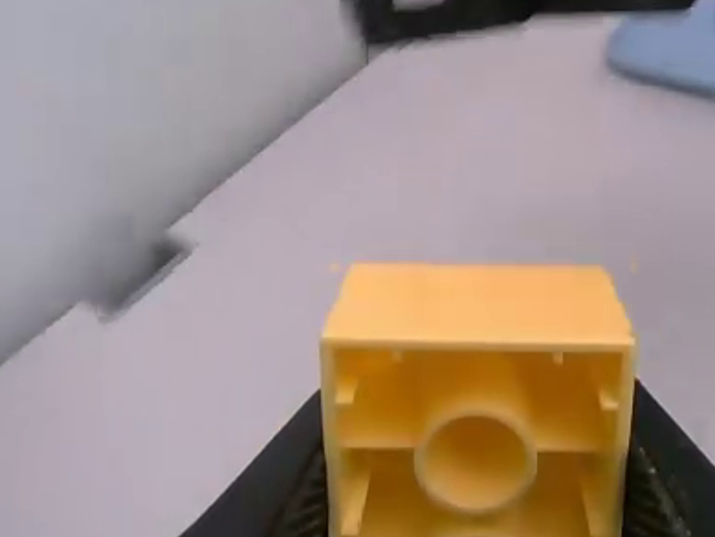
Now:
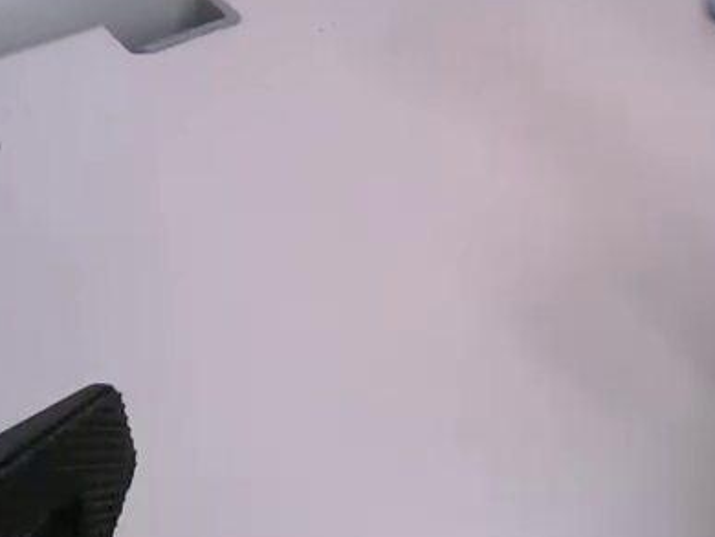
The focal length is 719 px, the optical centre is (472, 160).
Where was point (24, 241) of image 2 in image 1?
[56, 523]
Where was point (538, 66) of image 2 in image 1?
[462, 189]
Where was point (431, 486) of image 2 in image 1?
out of view
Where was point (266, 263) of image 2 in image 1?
hidden
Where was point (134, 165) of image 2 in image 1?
[133, 420]
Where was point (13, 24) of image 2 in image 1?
[9, 329]
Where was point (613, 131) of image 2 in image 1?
[542, 224]
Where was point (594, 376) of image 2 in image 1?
hidden
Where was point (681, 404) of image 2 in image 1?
hidden
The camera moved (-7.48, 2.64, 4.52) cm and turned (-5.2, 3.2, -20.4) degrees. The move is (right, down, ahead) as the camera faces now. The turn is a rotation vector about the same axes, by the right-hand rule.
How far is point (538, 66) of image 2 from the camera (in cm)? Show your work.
Match in image 1: (462, 189)
Lens distortion: small
Corrected for the turn = (462, 189) rotated by (5.2, -3.2, 20.4) degrees = (425, 113)
Disparity in x = 425 − 538 = -113 px
Pixels from centre = 425 − 472 = -47 px
Depth = (focal length × move right − pixels from centre × move ahead) ÷ disparity = (719 × (-7.48) − (-47) × 4.52) ÷ (-113) = (-5378.12 − (-212.44)) ÷ (-113) = -5165.68 ÷ (-113) = 45.7 cm
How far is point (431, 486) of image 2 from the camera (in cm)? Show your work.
Match in image 1: out of view, so can't triangulate
Estimated depth ≈ 26.1 cm
